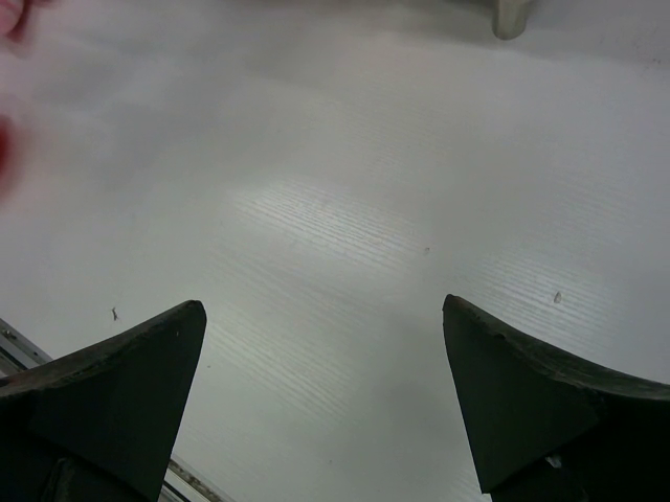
Please estimate how far the point at (396, 281) lies from the point at (560, 437). In millimetres, please. Format: JSON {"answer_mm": 236}
Which object has the greater depth, the point at (0, 202) or the point at (396, 281)? Format: JSON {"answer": "point at (0, 202)"}
Which is at less depth: the point at (221, 204) or the point at (652, 224)? Format: JSON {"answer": "point at (652, 224)"}
